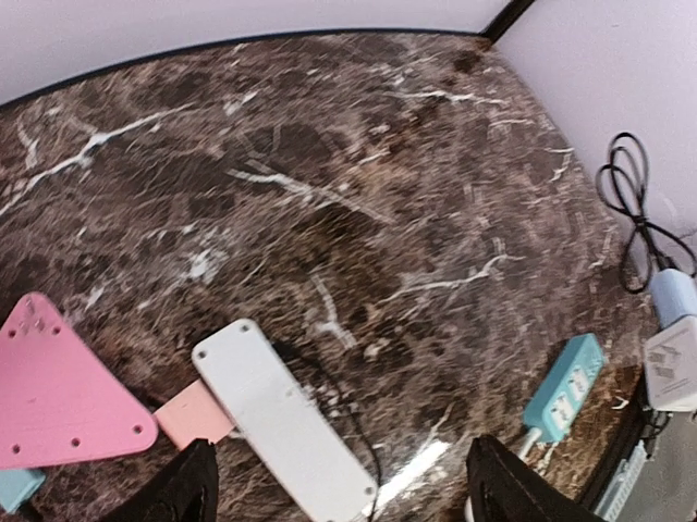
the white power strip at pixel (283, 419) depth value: 23.2 cm
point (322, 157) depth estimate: 36.9 cm
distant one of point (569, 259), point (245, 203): Point (569, 259)
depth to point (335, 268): 33.1 cm
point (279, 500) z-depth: 24.4 cm
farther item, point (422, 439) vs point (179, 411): Point (422, 439)
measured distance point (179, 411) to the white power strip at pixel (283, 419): 7.1 cm
